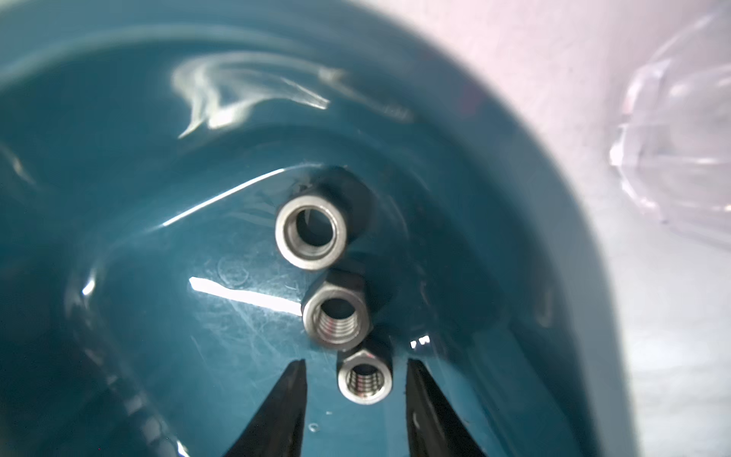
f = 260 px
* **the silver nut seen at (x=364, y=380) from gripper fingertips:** 4 millimetres
